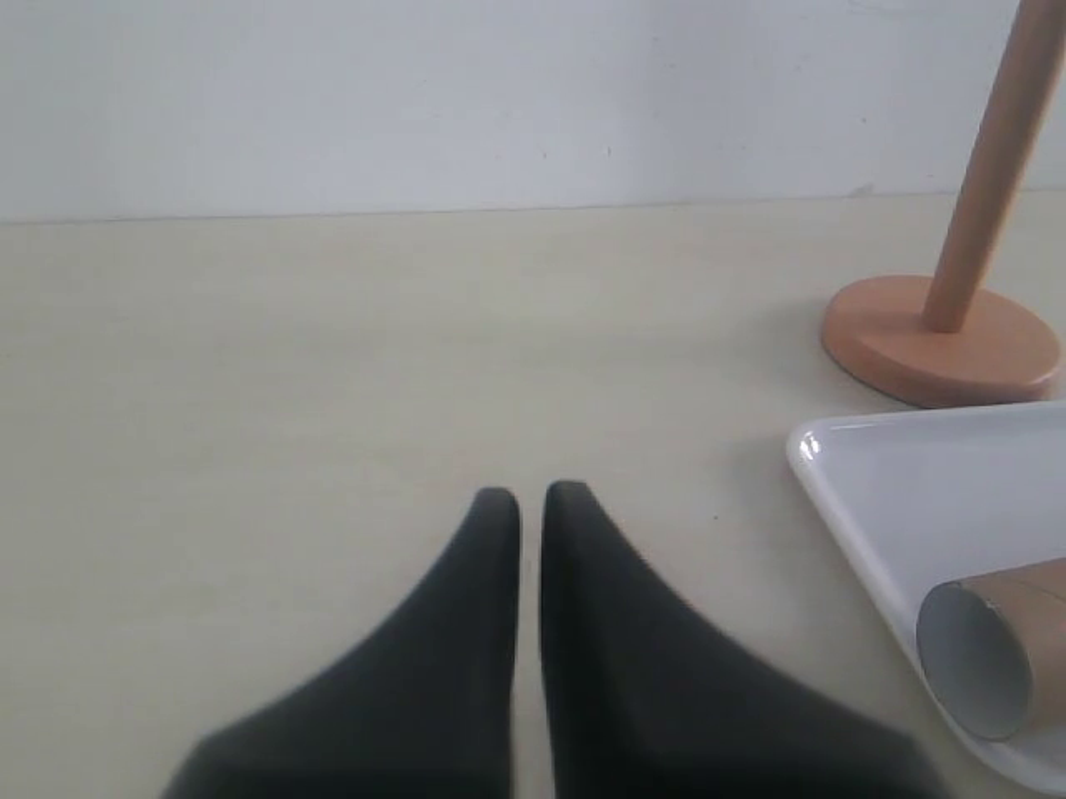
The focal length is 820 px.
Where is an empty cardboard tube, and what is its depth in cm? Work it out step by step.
Position in the image: (1001, 643)
Edges: (991, 573), (991, 739)
Size in the image = 739 - 573 = 166 px
Physical size: about 5.5 cm
Depth = focal length * physical size / size in the image = 820 * 5.5 / 166 = 27.2 cm
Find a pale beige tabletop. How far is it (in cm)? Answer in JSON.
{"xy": [333, 368], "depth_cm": 48.6}
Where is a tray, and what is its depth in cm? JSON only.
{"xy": [868, 485], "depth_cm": 39.5}
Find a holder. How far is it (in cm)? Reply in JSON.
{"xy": [940, 333], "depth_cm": 48.5}
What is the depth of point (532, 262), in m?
0.609
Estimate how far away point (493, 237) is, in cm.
64.6
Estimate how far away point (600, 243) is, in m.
0.634
